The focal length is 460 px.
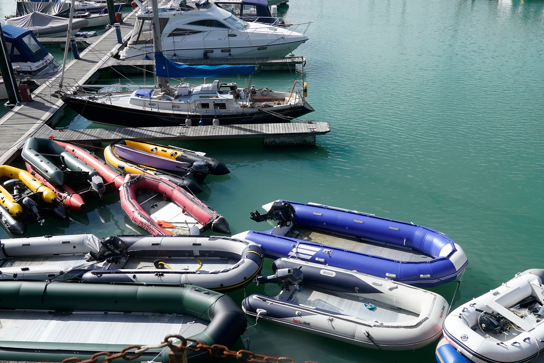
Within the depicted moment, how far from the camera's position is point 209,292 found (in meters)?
8.59

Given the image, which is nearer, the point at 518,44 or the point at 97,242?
the point at 97,242

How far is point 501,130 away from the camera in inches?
699

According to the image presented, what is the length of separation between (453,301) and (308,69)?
18177 millimetres

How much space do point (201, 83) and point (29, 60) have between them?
28.4ft

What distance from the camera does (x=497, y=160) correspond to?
15.7m

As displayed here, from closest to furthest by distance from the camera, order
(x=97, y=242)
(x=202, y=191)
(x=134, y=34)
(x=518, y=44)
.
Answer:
(x=97, y=242), (x=202, y=191), (x=134, y=34), (x=518, y=44)

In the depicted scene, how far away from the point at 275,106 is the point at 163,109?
430cm

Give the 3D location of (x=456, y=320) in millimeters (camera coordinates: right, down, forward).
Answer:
(3236, 2433, 8010)

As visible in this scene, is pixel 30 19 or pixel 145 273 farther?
pixel 30 19

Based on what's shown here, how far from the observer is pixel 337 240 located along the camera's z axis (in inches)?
455

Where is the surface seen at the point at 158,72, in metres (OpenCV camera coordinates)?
(-4.15, -3.97, 16.68)

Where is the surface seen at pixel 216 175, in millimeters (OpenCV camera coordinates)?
(-1801, -205, 14678)

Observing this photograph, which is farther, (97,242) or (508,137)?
(508,137)

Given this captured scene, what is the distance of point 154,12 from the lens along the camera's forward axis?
16856 mm

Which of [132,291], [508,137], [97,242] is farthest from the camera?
[508,137]

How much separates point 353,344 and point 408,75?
1878 cm

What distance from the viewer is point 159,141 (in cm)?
1660

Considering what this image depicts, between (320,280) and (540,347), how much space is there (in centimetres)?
411

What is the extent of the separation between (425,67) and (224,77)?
11.1 m

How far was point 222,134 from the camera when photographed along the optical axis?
54.8 feet

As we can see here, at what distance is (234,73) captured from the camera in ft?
53.4

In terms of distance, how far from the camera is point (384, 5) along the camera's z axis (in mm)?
42292
